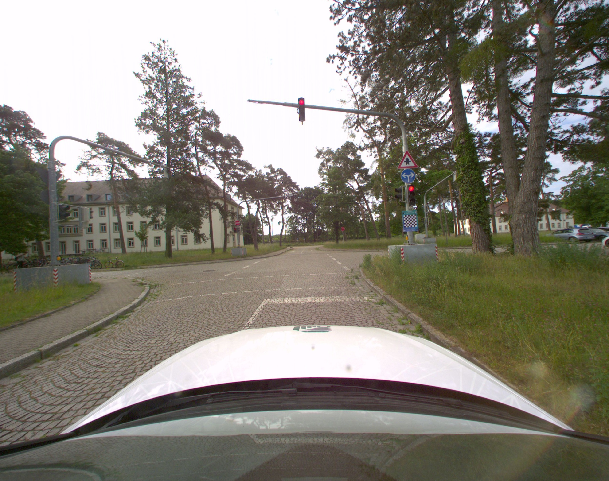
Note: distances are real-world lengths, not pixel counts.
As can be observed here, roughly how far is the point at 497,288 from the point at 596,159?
12.8 metres

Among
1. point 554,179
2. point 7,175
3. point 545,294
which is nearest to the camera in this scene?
point 545,294

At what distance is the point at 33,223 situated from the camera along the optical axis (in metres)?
24.5

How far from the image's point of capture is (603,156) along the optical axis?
9675 mm

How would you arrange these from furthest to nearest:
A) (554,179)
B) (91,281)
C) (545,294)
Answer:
(554,179)
(91,281)
(545,294)

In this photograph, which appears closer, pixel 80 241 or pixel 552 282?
pixel 552 282

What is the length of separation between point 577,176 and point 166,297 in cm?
9389

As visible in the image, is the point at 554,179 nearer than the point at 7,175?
No

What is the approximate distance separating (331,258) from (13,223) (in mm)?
30145

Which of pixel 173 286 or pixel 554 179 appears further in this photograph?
pixel 554 179

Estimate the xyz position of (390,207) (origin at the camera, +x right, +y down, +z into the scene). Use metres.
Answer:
(10.55, -3.97, 29.42)

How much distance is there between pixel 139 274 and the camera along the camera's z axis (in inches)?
583

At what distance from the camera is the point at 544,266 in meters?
5.92

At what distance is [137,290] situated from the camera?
8.91 m

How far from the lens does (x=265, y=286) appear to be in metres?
7.84

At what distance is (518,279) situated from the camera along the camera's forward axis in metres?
5.20

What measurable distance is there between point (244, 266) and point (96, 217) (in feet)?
179

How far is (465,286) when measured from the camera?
5.09m

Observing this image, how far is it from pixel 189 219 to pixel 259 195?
9.84m

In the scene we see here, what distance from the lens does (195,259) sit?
902 inches

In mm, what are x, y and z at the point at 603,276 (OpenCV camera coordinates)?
(6312, 791, 4880)

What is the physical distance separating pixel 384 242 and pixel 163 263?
81.9 feet

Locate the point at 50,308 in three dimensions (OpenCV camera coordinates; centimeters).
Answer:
(-678, 179, 597)
